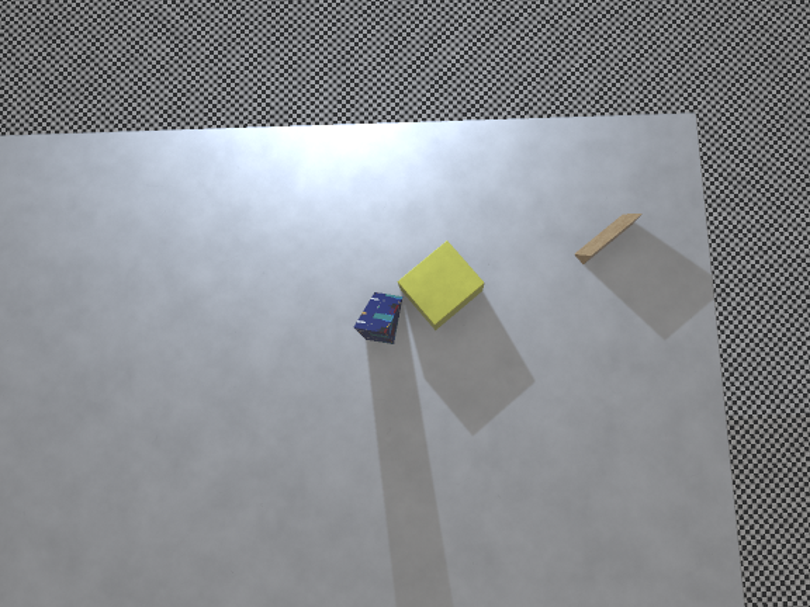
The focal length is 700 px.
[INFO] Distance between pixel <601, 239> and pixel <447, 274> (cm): 25.0
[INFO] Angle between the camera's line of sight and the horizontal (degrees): 80
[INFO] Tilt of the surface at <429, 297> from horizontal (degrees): 0
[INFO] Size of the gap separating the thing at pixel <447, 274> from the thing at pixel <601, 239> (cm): 15.8
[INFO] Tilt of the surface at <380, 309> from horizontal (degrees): 62
